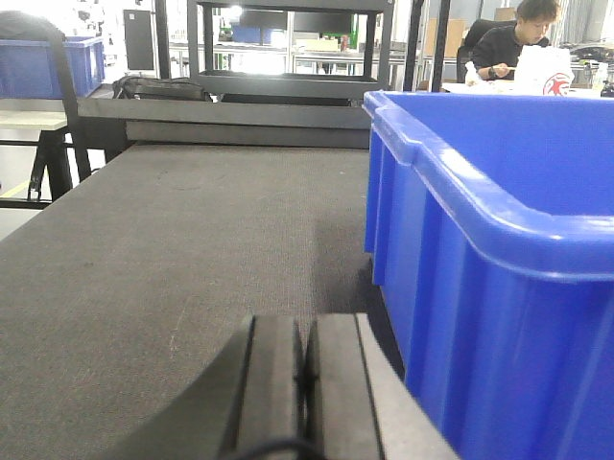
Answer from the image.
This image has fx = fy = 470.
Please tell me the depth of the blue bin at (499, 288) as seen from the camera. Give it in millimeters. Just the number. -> 184
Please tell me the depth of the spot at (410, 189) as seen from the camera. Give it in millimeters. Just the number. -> 304
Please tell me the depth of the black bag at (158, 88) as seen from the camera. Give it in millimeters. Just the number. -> 1229
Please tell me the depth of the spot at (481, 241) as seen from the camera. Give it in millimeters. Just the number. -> 168
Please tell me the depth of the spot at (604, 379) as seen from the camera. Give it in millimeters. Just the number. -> 177
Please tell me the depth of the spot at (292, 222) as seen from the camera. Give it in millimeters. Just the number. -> 604
